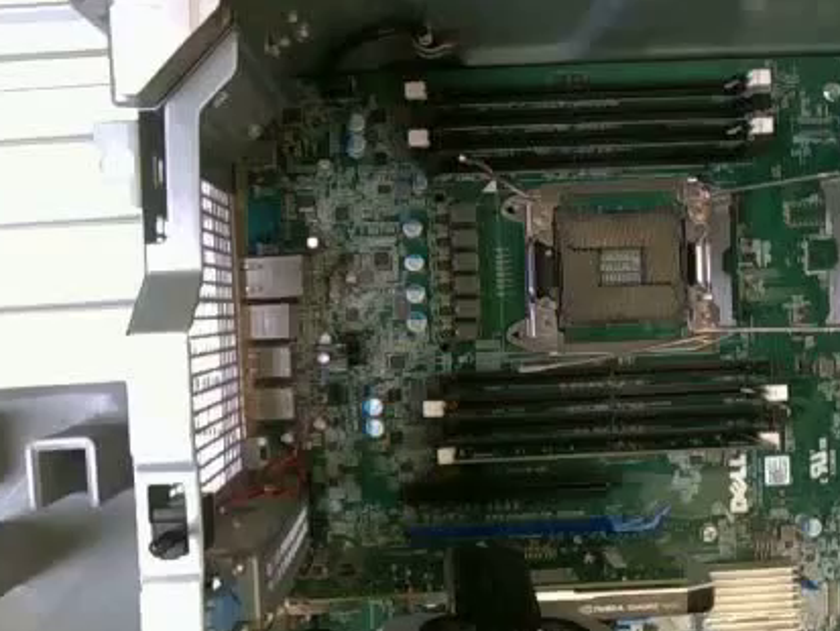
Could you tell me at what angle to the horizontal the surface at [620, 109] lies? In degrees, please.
5
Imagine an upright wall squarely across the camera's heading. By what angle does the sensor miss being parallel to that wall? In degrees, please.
89
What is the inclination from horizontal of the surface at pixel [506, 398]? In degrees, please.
15
